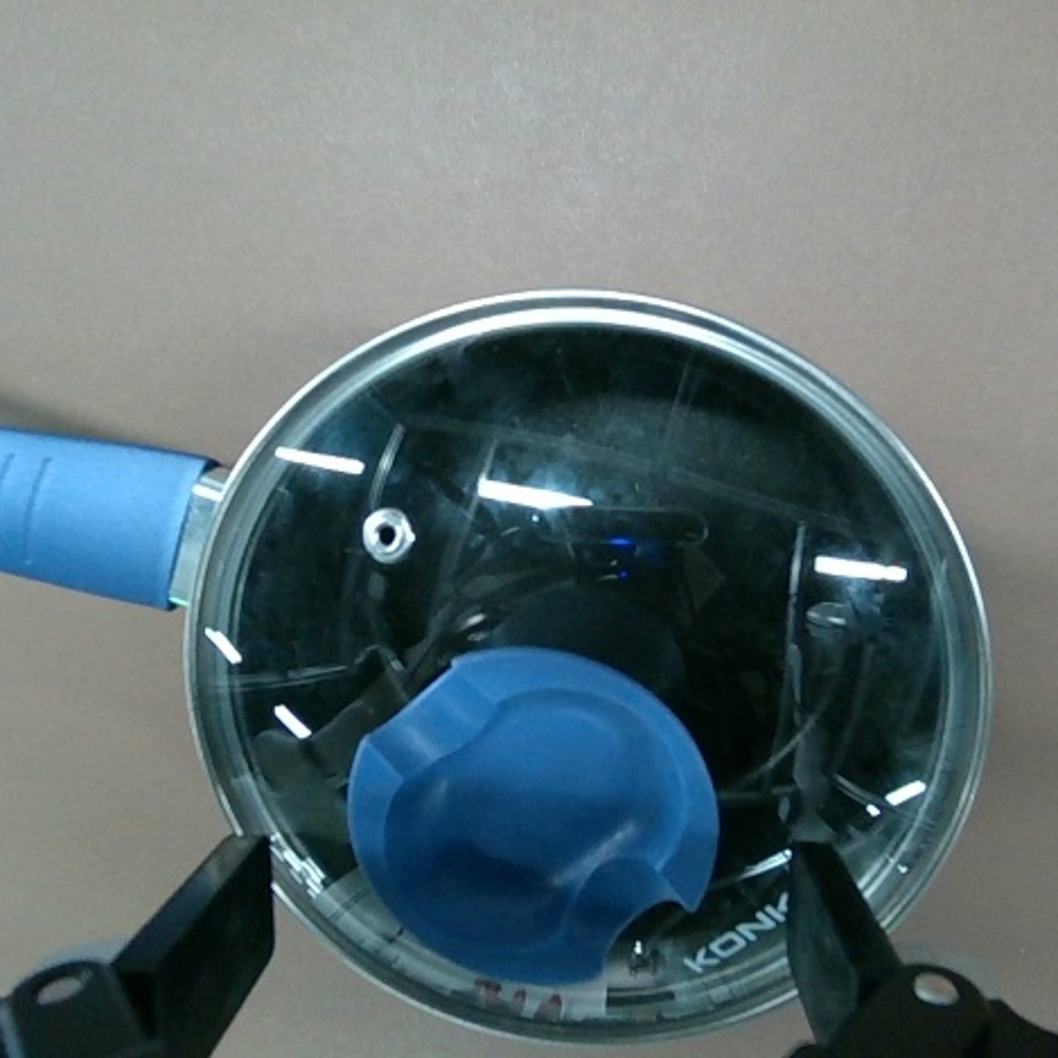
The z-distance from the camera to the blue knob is 14.4 cm.
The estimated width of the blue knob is 5.8 cm.
